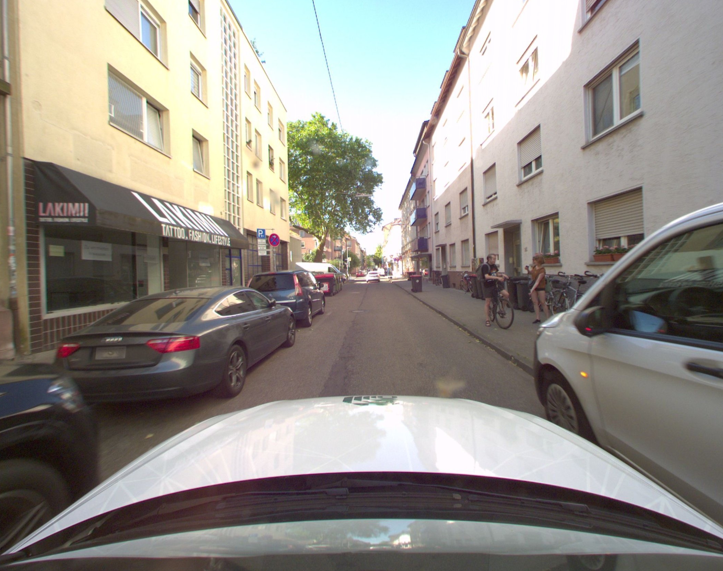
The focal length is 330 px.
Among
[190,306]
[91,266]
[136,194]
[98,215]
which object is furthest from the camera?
[91,266]

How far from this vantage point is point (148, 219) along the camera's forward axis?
788 cm

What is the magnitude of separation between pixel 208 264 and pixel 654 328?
47.1 ft

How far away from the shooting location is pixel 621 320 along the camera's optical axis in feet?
6.75

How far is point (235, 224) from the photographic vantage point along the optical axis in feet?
51.8

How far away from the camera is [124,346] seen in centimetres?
356

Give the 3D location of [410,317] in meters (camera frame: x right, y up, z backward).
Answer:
(1.55, -1.00, -10.63)

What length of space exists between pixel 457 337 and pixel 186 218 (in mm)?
8405

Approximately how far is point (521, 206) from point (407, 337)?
6.90 m

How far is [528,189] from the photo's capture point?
419 inches

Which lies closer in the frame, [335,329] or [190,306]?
[190,306]

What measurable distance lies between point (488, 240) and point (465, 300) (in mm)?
3015

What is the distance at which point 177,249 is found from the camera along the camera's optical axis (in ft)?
46.5

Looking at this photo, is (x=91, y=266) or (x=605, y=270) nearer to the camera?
(x=605, y=270)

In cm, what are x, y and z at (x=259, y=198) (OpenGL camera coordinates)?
(-598, 503, -1933)

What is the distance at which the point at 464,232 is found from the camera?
1836 centimetres

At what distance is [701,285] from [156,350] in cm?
428

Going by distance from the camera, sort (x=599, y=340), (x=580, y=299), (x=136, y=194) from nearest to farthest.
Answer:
(x=599, y=340), (x=580, y=299), (x=136, y=194)

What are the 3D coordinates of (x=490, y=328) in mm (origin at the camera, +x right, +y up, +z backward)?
(3122, -1015, -8028)

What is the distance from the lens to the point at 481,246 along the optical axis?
15.6 meters

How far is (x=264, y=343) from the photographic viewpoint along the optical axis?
212 inches

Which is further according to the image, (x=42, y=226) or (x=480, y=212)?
(x=480, y=212)

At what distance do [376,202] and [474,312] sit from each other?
40305 millimetres
